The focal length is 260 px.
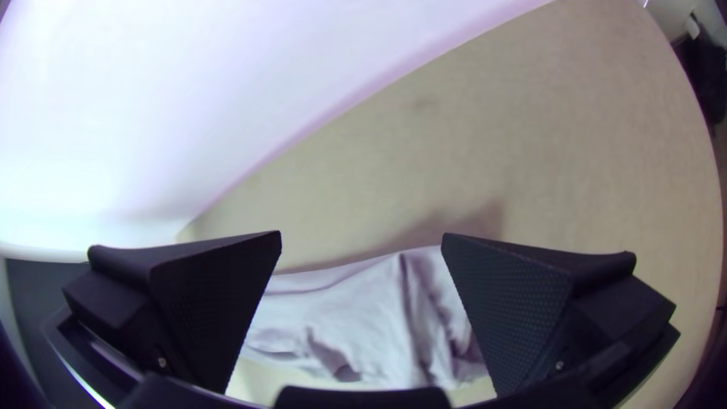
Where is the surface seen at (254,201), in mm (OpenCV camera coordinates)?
(-172, 45, 391)

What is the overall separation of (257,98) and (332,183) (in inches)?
5.23

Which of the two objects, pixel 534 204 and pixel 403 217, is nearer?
pixel 534 204

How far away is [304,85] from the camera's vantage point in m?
0.273

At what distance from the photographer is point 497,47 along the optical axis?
0.207 m

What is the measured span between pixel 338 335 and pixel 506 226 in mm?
241

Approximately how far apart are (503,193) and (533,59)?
0.130m

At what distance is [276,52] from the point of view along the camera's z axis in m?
0.216

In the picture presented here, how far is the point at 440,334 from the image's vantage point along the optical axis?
0.219m

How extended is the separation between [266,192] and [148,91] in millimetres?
230

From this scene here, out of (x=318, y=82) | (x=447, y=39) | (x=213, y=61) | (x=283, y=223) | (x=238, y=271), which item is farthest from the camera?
(x=283, y=223)

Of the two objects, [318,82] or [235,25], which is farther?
[318,82]

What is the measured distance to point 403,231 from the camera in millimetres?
253

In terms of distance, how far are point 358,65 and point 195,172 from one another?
32.3cm

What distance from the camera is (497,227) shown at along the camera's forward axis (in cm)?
20.3

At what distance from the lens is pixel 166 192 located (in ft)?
1.338

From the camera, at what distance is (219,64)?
0.201 meters

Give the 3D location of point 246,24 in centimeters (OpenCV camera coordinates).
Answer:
(-9.5, -12.2, 17.3)

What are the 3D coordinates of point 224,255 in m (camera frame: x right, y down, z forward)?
(-0.040, 0.024, 0.065)

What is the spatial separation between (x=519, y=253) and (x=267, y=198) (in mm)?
364

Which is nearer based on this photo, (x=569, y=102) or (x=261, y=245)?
(x=261, y=245)

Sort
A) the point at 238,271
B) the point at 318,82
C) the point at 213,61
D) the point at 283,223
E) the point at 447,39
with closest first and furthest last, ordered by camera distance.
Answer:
the point at 238,271, the point at 213,61, the point at 447,39, the point at 318,82, the point at 283,223

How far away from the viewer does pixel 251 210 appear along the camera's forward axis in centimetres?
39.5
